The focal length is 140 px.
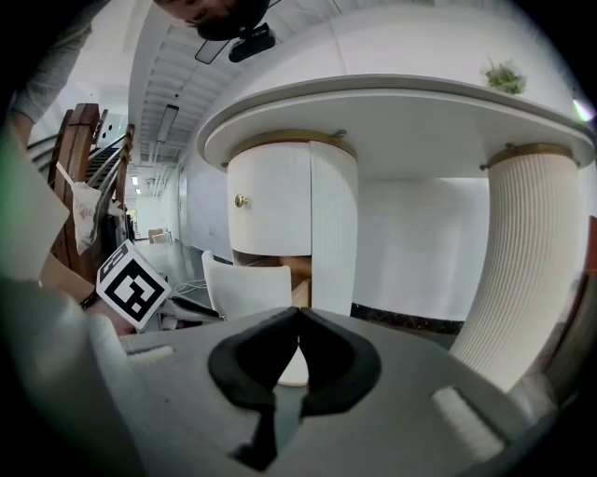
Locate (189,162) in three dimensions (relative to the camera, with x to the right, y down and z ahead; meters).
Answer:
(-2.218, -1.548, 2.215)

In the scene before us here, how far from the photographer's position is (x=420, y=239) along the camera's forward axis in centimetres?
52.2

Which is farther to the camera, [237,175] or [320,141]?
[237,175]

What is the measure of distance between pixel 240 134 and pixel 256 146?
4.6cm

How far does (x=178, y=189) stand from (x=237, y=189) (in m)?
4.191

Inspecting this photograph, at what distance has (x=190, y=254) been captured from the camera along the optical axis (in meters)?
2.137

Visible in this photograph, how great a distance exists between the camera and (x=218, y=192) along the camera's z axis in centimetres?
149.7

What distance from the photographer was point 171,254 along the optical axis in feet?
7.046

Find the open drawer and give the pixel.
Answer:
[245, 285]

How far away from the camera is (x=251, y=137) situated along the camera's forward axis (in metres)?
0.254

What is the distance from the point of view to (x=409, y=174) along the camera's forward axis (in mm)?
442

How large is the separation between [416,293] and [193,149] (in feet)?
11.929

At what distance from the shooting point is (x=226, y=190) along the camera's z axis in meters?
1.371

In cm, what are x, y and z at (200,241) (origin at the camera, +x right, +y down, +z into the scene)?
(-166.4, 5.2, 207.4)

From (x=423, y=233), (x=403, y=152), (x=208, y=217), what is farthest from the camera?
(x=208, y=217)

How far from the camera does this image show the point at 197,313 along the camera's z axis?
0.619 ft

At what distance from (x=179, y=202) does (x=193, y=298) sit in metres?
3.331

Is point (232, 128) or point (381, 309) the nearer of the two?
point (232, 128)
